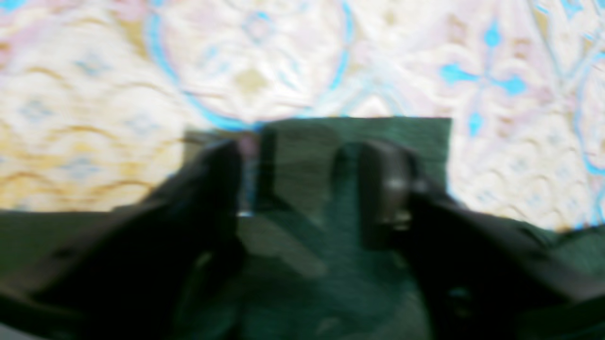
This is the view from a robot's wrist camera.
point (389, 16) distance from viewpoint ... 12.0 cm
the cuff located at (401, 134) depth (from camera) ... 13.1 cm
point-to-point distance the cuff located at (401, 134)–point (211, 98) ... 9.2 cm
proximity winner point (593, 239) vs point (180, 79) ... Point (180, 79)
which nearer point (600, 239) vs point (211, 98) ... Point (211, 98)
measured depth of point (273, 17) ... 10.9 cm
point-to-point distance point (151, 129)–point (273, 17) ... 7.0 cm
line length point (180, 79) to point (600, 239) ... 27.8 cm
